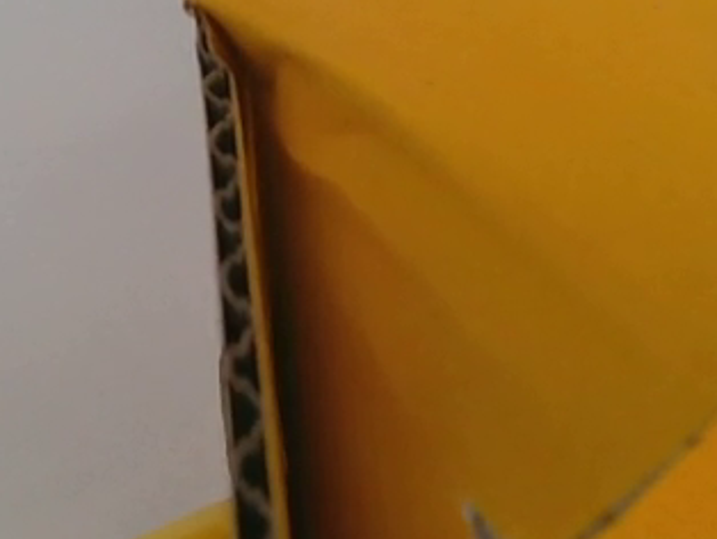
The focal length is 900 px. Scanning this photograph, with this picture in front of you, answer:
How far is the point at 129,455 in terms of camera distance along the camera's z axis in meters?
0.249

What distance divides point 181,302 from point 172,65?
0.093 m

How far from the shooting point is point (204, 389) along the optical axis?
263 millimetres

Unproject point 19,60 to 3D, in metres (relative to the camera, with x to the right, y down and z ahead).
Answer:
(-0.117, -0.072, 0.298)

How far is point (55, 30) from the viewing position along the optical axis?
30.7 cm

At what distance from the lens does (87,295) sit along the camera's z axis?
266 millimetres

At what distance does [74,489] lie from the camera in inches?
9.47

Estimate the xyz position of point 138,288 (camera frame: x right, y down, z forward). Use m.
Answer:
(-0.068, 0.006, 0.272)

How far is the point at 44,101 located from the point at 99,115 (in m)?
0.019

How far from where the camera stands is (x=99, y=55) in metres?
0.307

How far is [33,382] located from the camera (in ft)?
0.821

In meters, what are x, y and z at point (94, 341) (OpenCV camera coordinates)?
(-0.077, 0.021, 0.261)

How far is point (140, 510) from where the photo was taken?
0.243 meters

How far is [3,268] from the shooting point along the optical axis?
26.3 cm
